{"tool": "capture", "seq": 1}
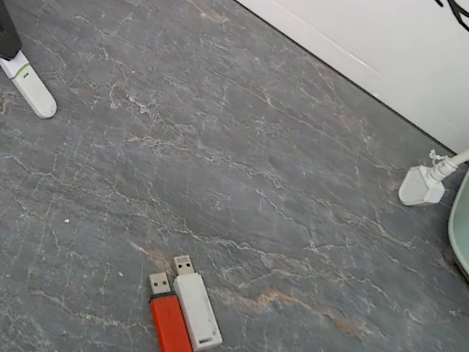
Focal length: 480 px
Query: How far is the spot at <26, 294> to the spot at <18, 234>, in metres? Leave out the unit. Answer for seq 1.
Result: 0.035
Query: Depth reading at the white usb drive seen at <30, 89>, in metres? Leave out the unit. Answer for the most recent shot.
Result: 0.321
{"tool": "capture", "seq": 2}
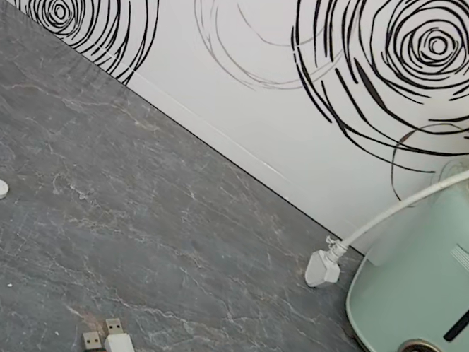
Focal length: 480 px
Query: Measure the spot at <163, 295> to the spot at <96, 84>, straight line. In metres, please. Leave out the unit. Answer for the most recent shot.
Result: 0.298
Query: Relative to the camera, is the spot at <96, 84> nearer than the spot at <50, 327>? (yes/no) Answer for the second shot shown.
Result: No.
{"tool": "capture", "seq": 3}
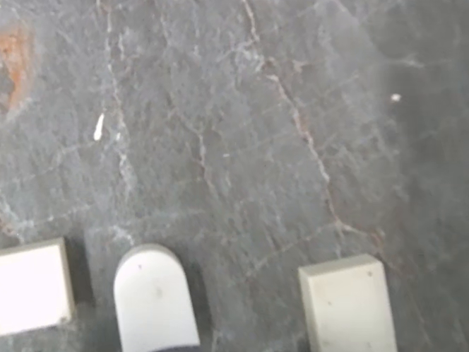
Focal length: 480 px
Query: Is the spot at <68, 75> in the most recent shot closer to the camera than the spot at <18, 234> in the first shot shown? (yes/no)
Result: Yes.
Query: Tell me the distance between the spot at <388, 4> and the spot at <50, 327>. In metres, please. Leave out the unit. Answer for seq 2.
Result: 0.491
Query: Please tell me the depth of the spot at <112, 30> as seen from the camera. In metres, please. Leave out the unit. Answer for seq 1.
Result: 0.419
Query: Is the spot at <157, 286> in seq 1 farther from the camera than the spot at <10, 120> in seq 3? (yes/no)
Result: Yes.
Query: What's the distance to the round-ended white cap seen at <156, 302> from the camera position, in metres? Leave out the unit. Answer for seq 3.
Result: 0.108
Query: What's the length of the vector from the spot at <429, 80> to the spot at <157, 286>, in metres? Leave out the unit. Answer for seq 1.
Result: 0.417
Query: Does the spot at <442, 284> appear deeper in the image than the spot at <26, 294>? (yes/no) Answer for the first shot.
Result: Yes.
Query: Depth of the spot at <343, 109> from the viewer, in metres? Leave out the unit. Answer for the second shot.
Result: 0.636
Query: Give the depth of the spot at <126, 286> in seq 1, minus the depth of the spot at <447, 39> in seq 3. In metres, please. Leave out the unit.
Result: 0.175
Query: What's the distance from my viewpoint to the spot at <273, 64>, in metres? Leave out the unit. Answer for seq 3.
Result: 0.114
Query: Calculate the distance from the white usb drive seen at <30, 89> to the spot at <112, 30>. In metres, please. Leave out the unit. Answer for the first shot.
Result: 0.125
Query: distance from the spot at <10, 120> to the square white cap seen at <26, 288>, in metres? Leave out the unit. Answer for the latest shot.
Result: 0.035
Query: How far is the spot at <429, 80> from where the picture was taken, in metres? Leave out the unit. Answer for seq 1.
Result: 0.575
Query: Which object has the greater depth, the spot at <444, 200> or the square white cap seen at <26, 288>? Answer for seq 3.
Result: spot at <444, 200>
